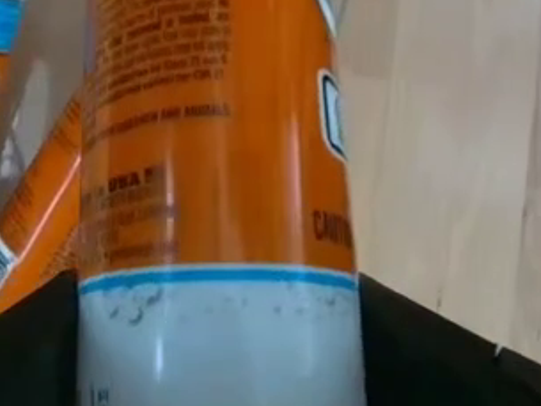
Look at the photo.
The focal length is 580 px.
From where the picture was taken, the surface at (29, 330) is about 7.2 cm away.
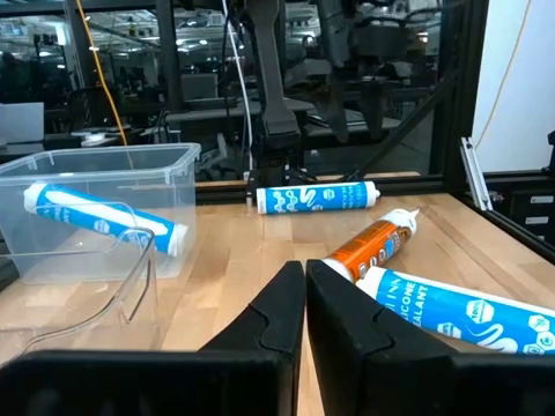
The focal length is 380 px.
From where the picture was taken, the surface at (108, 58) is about 296.7 cm away.
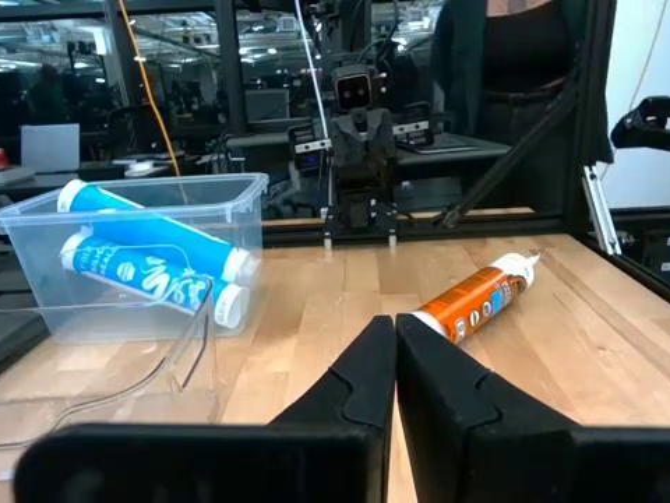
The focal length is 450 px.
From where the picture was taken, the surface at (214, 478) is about 3.6 cm away.
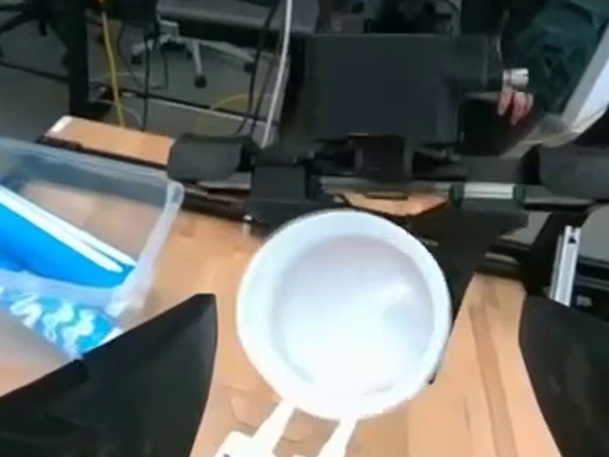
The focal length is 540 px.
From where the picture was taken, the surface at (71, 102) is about 245.9 cm away.
